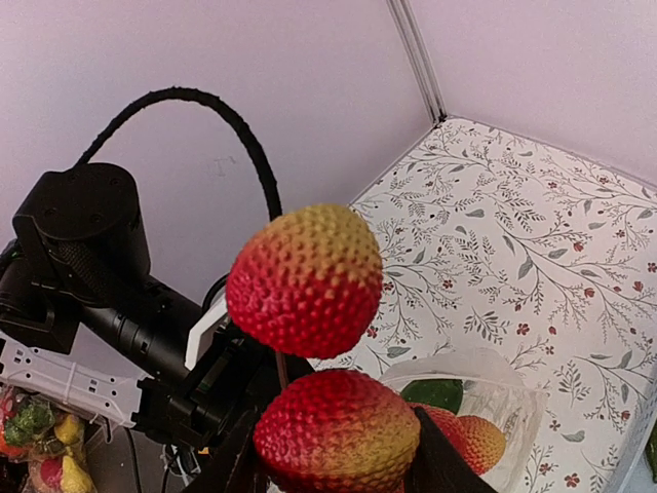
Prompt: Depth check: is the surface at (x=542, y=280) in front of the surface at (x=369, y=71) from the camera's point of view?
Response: Yes.

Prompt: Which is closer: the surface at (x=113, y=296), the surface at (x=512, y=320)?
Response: surface at (x=113, y=296)

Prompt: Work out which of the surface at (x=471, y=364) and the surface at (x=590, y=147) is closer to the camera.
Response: surface at (x=471, y=364)

